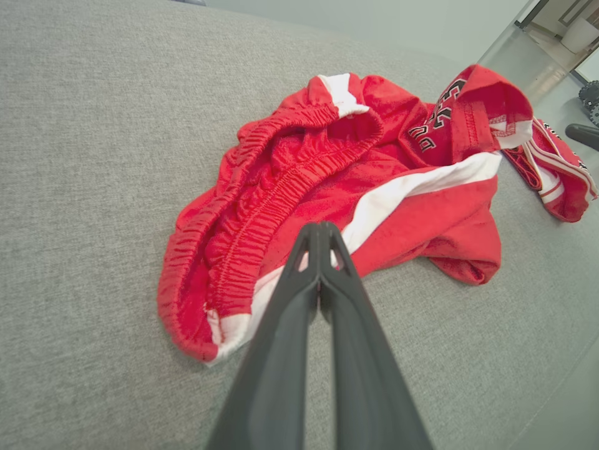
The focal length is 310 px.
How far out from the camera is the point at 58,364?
0.12m

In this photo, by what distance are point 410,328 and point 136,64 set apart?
0.854ft

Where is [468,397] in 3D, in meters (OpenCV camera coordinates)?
(0.110, 0.112, 0.192)

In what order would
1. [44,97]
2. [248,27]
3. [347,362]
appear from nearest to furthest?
1. [347,362]
2. [44,97]
3. [248,27]

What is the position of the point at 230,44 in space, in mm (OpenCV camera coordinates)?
(-64, -167, 272)

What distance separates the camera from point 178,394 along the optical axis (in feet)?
0.43

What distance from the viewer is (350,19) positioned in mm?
701

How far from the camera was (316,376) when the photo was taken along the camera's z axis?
0.510ft

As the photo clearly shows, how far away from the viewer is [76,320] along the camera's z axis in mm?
128

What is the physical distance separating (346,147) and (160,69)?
0.486 ft

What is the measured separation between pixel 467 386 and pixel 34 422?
22.6cm

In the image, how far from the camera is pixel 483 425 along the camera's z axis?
0.621ft

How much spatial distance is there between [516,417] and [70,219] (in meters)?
0.30

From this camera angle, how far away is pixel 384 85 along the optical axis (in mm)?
258

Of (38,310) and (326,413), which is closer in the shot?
(38,310)

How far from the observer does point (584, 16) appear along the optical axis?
9.885 feet

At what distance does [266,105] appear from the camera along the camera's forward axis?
0.24 metres

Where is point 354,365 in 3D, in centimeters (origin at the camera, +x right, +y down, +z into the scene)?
(1.1, 2.8, 6.1)

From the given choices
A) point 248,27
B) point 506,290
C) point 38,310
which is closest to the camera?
point 38,310

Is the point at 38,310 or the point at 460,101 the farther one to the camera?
the point at 460,101

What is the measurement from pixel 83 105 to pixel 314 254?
181 millimetres

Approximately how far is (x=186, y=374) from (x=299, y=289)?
0.09m

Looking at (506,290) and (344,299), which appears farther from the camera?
(506,290)
